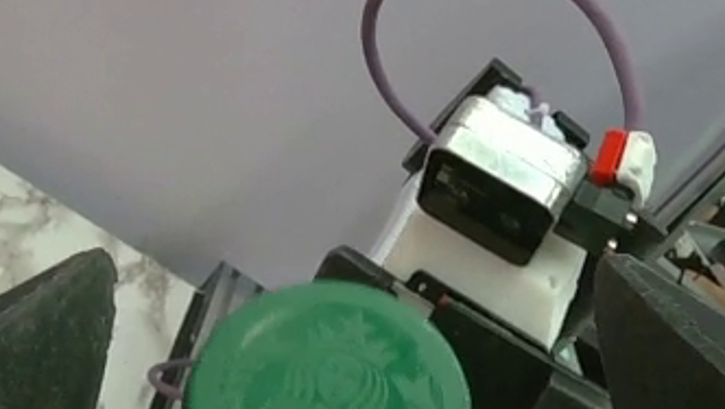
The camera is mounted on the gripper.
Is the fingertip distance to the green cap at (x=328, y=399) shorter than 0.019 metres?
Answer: No
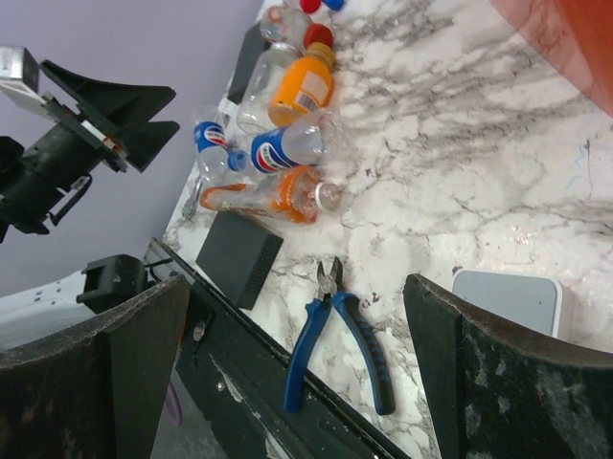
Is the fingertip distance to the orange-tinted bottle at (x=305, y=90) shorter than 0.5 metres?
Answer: Yes
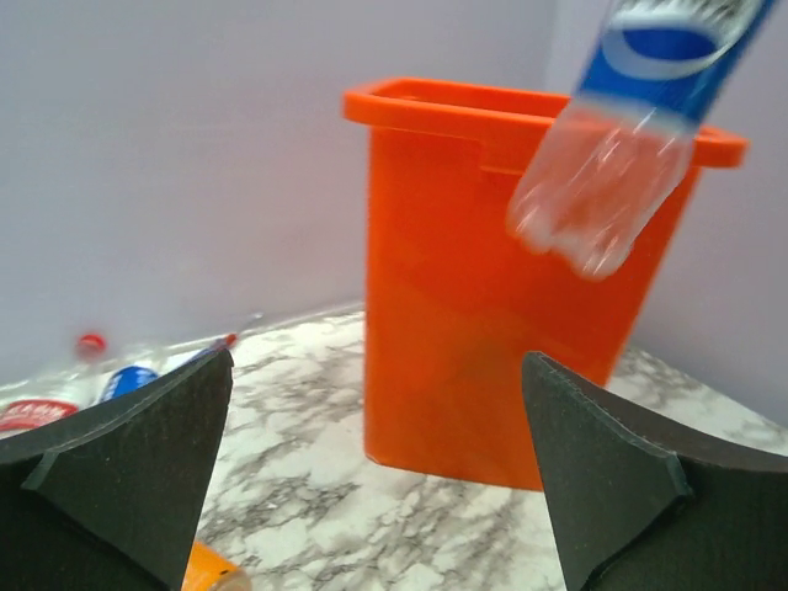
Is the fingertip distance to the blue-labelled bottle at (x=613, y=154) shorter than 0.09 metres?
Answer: No
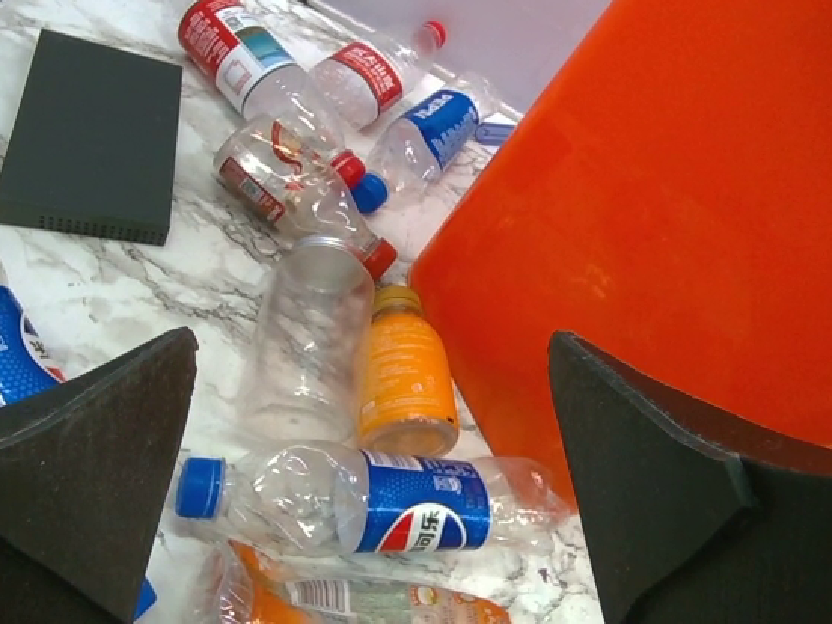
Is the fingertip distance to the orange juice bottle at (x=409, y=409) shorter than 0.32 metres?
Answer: Yes
